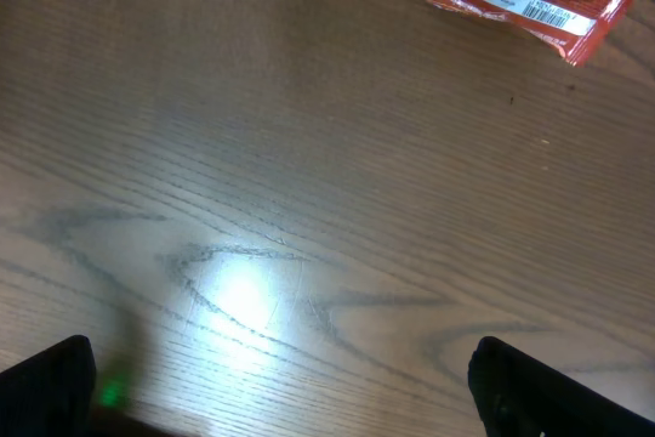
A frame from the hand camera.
Question for the scene: gripper goes 300 millimeters ahead in its facing direction — is the small orange packet still beyond it? no
How should I move, left or right, to get my gripper in line with the small orange packet? Right!
